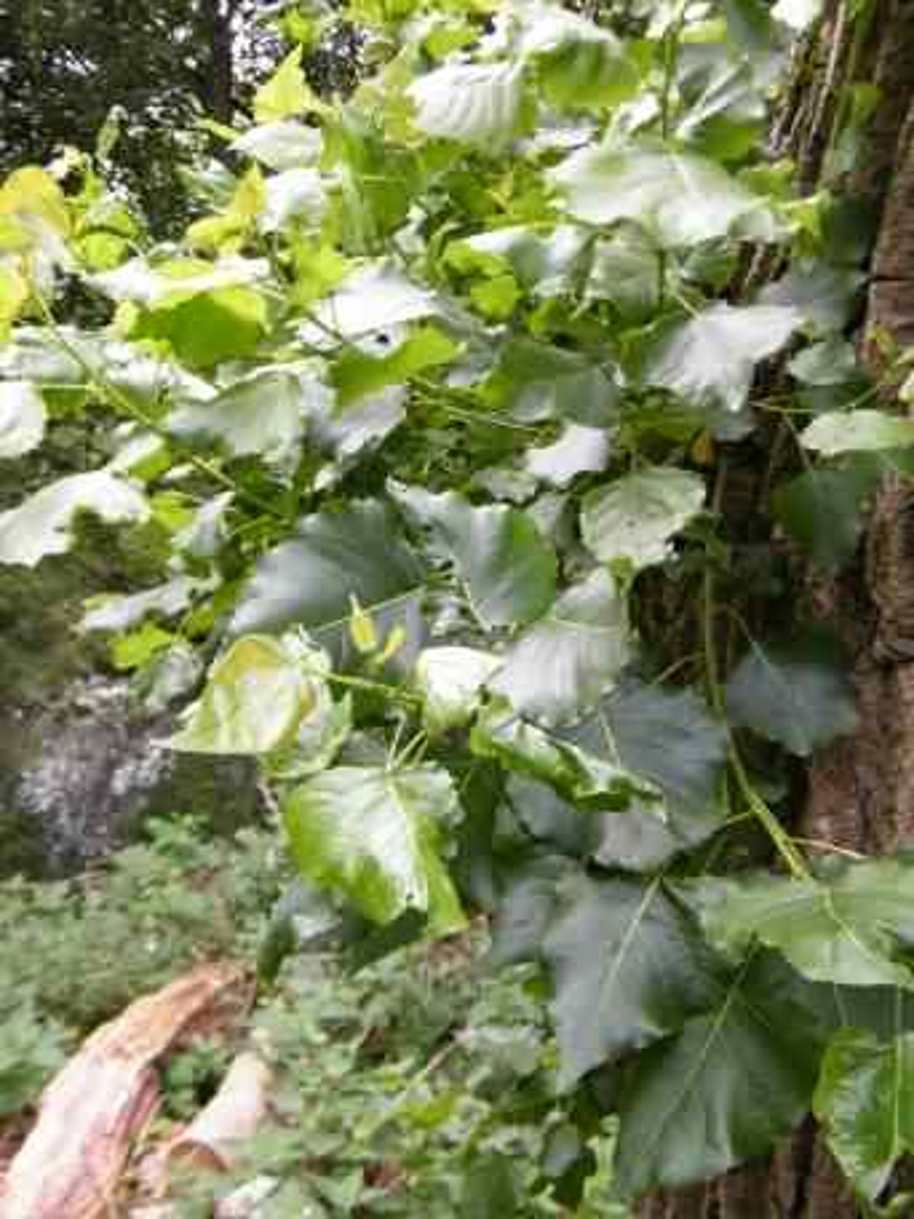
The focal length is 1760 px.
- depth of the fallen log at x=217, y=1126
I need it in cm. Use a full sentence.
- The distance from the camera to the fallen log at x=217, y=1126 is 244.2 centimeters.
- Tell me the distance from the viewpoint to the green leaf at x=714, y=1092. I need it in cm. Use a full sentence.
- The z-distance from the camera to the green leaf at x=714, y=1092 is 74.4 centimeters.
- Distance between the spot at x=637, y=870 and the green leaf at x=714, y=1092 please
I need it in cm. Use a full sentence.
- The segment joining the spot at x=637, y=870 and the green leaf at x=714, y=1092 has a length of 9.8 centimeters.
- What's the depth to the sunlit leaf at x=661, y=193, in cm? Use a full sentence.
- The sunlit leaf at x=661, y=193 is at a depth of 72.5 centimeters.
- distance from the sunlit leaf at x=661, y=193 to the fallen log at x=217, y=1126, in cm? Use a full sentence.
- distance from the sunlit leaf at x=661, y=193 to the fallen log at x=217, y=1126 is roughly 197.8 centimeters
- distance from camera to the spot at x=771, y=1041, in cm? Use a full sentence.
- The camera depth at the spot at x=771, y=1041 is 74.4 centimeters.
